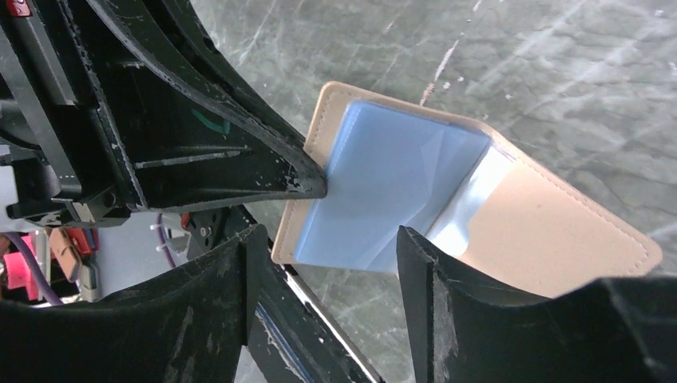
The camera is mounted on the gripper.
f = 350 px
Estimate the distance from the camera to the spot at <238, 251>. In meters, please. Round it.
around 0.11 metres

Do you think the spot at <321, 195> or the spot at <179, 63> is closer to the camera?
the spot at <179, 63>

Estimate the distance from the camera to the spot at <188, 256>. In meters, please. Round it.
around 0.43 metres

